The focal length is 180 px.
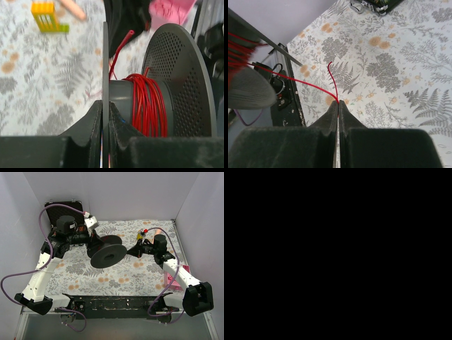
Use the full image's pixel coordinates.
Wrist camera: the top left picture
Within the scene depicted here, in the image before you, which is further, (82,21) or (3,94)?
(82,21)

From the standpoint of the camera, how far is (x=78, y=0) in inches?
26.51

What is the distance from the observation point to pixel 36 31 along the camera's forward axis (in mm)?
610

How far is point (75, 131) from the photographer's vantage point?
83mm

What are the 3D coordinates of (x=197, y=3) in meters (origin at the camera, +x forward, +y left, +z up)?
(0.720, -0.344, 0.326)

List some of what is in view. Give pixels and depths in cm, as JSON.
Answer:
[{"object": "spool", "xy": [105, 63], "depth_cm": 11.9}]

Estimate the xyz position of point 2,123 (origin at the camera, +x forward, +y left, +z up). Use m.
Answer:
(0.493, 0.311, -0.111)

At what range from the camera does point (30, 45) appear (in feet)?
1.930

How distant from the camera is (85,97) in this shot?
21.18 inches

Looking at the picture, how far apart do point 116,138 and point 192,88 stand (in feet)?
0.270

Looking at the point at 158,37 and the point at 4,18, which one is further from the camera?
the point at 4,18

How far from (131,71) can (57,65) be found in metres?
0.241

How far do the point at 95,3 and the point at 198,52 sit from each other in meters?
0.628

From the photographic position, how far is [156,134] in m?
0.160

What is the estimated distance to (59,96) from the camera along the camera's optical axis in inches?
20.97

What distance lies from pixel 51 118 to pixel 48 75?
5.41 inches

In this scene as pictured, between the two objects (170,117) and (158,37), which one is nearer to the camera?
(170,117)

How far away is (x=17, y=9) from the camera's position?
25.14 inches
